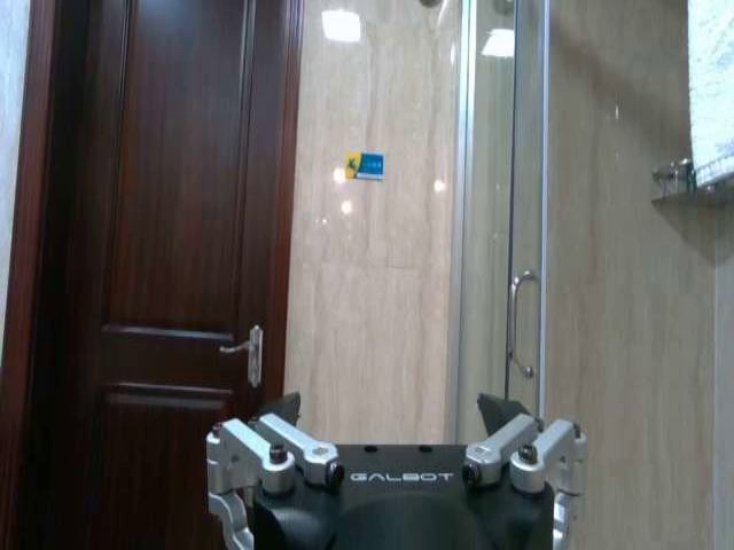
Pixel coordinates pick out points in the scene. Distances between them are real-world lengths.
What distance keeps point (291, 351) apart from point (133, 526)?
0.679 meters

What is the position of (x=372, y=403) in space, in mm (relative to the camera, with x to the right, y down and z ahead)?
(4, 286, 1153)

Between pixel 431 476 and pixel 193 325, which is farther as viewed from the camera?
pixel 193 325

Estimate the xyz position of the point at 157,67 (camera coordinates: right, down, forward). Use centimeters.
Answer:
(-72.3, -54.4, 126.0)

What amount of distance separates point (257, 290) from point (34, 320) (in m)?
0.643

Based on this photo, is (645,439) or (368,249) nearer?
(645,439)

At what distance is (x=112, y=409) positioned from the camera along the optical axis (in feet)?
3.944

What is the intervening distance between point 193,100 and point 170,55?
0.141 m

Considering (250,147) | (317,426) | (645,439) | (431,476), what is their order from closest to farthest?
(431,476) → (645,439) → (317,426) → (250,147)

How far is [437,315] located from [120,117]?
1.159 metres

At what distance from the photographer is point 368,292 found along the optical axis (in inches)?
45.65

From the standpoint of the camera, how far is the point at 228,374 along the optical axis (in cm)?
121.7

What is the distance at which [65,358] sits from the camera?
119.9 centimetres

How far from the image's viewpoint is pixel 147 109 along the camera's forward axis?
1.251 metres

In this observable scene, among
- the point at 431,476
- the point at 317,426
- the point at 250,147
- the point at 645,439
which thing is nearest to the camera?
the point at 431,476

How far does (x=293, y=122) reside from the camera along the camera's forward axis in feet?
3.806

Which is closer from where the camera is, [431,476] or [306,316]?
[431,476]

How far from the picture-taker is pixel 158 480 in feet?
3.930

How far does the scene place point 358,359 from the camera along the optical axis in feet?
3.778

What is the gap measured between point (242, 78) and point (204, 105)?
14.6cm

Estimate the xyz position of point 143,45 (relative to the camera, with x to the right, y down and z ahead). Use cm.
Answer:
(-77.1, -60.0, 126.2)

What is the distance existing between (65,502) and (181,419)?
0.401 m

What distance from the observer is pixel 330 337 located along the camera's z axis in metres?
1.146
